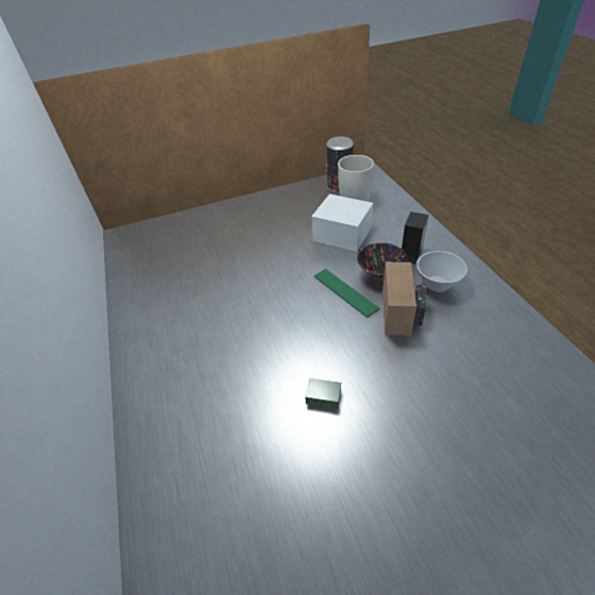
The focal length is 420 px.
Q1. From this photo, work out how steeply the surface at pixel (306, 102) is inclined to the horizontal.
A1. 90 deg

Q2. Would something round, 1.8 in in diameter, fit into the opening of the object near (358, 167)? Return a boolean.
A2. true

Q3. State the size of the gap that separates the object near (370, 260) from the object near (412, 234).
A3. 0.3 in

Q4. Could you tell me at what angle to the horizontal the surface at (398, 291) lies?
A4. 0 deg

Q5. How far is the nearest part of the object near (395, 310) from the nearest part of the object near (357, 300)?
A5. 0.3 in

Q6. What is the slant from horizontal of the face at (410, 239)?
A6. 90 deg

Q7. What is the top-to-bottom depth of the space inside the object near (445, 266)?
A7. 1.8 in

